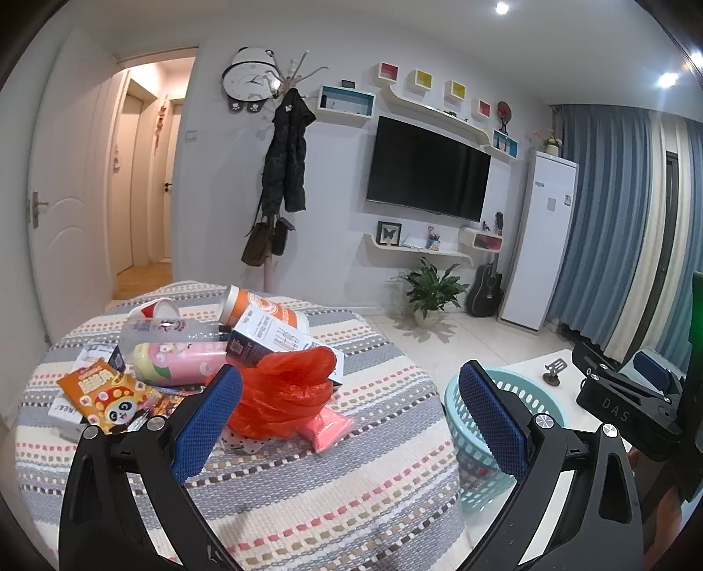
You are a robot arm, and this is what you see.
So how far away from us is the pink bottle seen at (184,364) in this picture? ~24.4 centimeters
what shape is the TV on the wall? flat rectangle
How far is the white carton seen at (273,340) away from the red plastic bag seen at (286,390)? ~9.4 centimeters
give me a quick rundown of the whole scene It's a living room seen past two gripper fingers with blue pads, with a striped cloth in front holding a pile of packets, bottles, boxes and a red plastic bag. A light teal basket sits to the right of the cloth. Behind are a wall-mounted TV with small shelves, a coat rack, a potted plant, a guitar, a tall white cabinet and blue curtains.
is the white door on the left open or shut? open
